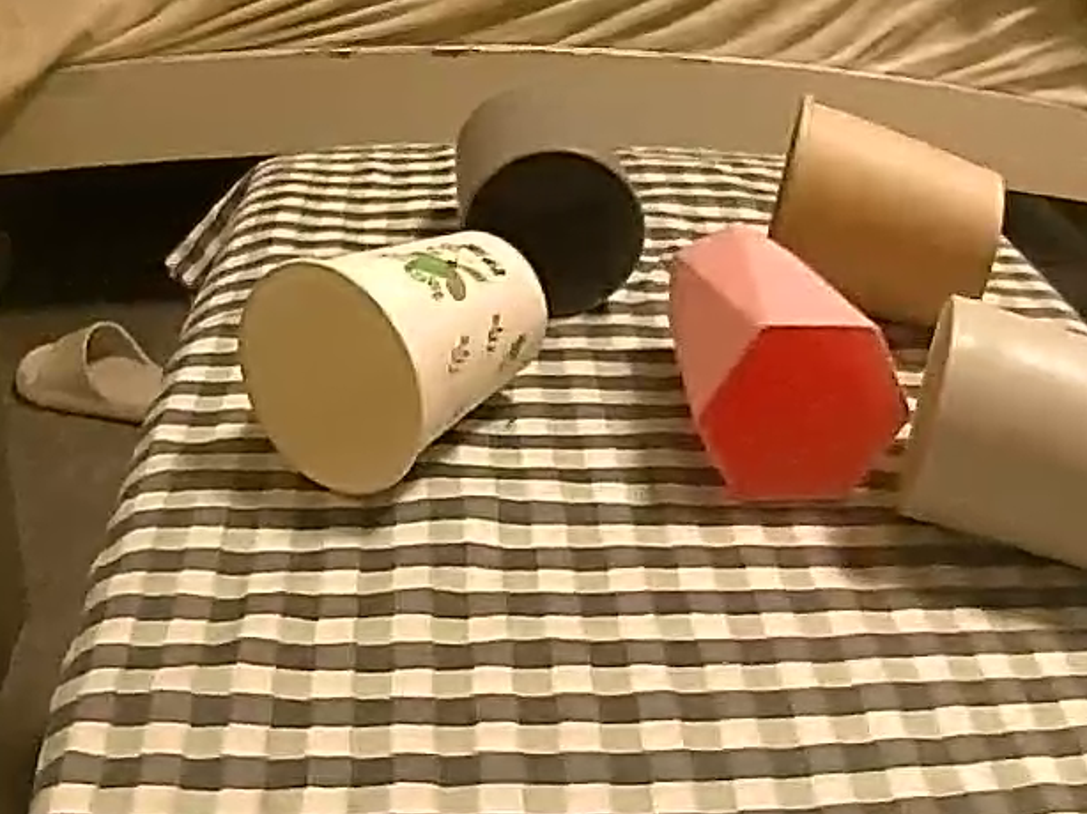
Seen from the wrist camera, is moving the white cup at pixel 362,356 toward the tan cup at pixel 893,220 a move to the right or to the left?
Right.
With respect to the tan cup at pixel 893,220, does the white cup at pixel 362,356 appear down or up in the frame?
Down.
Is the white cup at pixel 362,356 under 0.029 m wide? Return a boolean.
False
